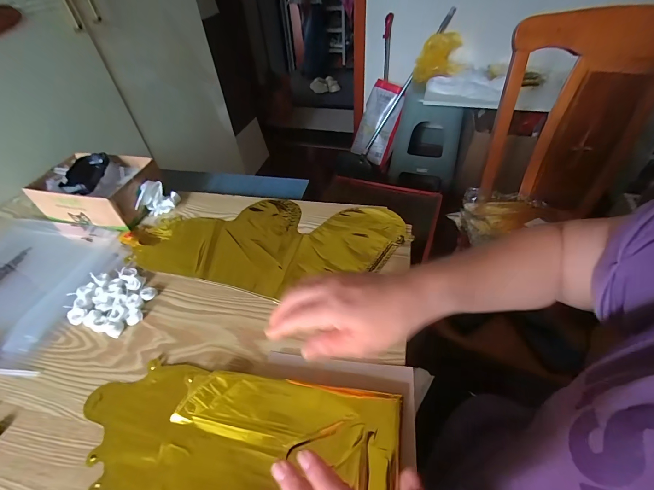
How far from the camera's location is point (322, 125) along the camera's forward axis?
259.9 cm

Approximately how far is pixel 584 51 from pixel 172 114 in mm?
1346

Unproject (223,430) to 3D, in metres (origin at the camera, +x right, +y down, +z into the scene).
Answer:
(-0.102, 0.184, 0.306)

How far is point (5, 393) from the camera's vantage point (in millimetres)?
354

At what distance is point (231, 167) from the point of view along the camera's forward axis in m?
1.538

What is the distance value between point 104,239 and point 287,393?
43.3cm

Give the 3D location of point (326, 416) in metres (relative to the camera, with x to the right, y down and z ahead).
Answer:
(0.000, 0.167, 0.301)

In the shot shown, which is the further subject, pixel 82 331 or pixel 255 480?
pixel 82 331

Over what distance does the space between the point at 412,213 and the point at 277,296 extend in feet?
2.480

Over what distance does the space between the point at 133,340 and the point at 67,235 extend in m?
0.297

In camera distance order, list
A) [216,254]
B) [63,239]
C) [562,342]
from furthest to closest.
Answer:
[562,342]
[63,239]
[216,254]

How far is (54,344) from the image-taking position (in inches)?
15.57

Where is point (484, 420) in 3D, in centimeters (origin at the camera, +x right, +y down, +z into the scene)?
(20.5, 22.9, 40.2)

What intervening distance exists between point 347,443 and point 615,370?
8.47 inches

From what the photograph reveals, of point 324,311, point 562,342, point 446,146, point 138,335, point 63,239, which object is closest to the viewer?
point 324,311

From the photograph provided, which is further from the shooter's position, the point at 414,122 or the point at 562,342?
the point at 414,122

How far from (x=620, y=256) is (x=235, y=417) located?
1.210 feet

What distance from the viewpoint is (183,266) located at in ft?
1.554

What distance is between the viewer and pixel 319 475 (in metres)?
0.226

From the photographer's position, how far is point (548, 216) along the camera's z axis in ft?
2.865

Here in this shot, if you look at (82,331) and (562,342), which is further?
(562,342)

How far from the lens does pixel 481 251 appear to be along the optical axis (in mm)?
327

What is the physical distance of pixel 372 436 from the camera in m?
0.286
